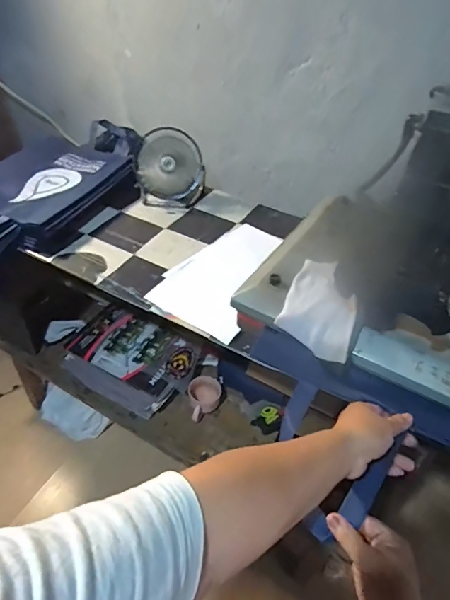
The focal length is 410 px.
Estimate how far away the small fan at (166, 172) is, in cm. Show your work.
Edge pixels: (170, 126), (170, 207)
Physical span ~ 21.9 cm
Apparent span = 207 - 126 = 81 px
Depth = focal length * physical span / apparent span = 410 * 21.9 / 81 = 110.9 cm
